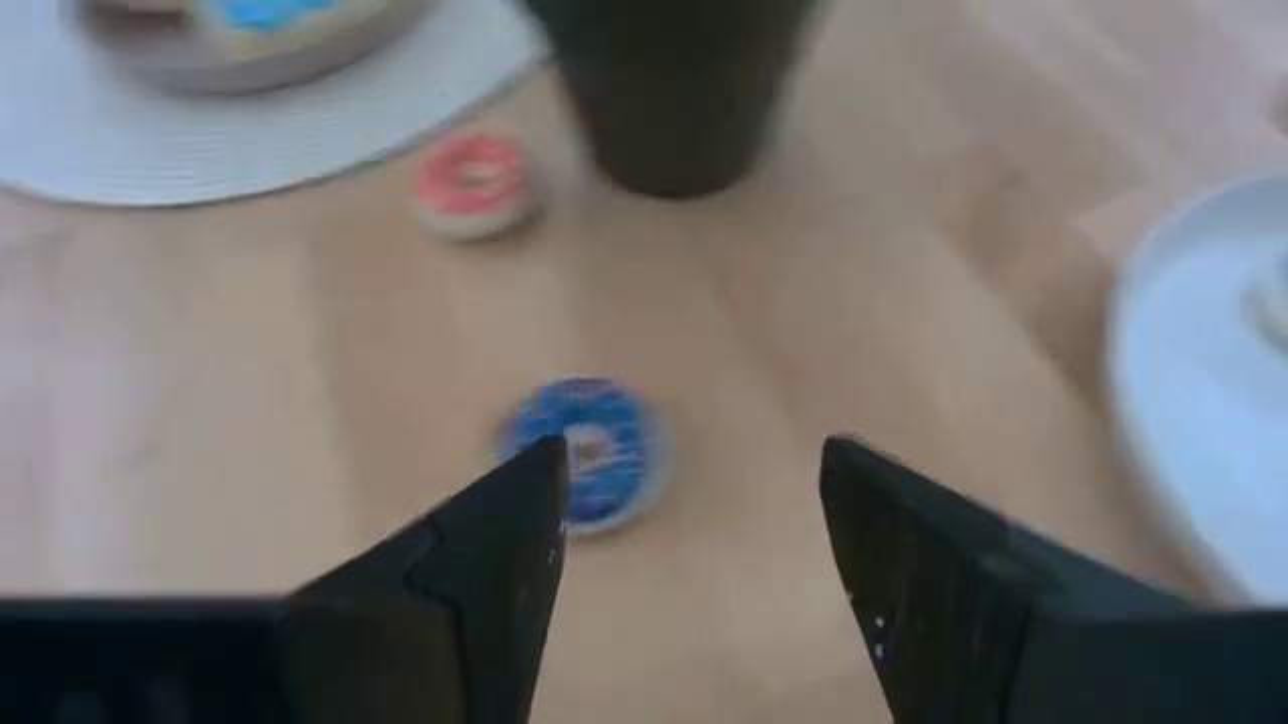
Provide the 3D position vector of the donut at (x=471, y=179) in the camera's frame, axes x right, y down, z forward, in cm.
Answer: (-7.1, -7.4, 26.9)
